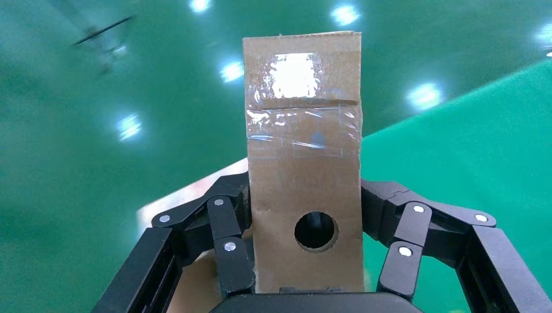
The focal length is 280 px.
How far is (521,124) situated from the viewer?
21.61 inches

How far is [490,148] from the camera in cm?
55.2

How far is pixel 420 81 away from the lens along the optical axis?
0.61 m

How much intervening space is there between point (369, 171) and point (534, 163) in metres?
0.30

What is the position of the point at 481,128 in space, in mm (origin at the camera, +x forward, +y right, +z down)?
(564, 411, -63)

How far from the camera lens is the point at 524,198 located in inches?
20.51

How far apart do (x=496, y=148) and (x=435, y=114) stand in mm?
129

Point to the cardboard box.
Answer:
(303,176)

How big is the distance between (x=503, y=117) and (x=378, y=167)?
259mm

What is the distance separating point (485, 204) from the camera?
1.751ft

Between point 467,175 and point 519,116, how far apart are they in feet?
0.52

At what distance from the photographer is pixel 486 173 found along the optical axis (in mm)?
545

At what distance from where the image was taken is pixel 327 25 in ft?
2.27

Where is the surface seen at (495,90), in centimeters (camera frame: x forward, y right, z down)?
(57.3, 44.6, -14.2)

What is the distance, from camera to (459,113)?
22.80 inches
